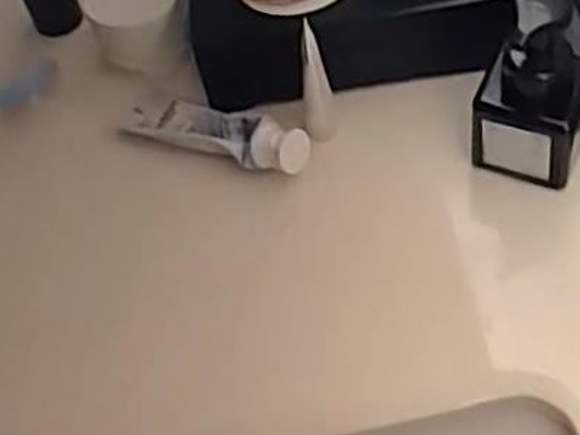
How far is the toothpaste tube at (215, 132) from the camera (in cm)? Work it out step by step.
Edges: (133, 105), (309, 158)
Actual span: about 13.0 cm
Span in the image = sqrt((309 - 133)^2 + (158 - 105)^2) = 184 px
Focal length: about 900 px
Distance = focal length * actual span / span in the image = 900 * 13.0 / 184 = 63.6 cm
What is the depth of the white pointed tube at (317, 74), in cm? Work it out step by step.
Edges: (306, 19), (315, 141)
Actual span: about 8.4 cm
Span in the image = sqrt((315 - 306)^2 + (141 - 19)^2) = 122 px
Distance = focal length * actual span / span in the image = 900 * 8.4 / 122 = 62.0 cm
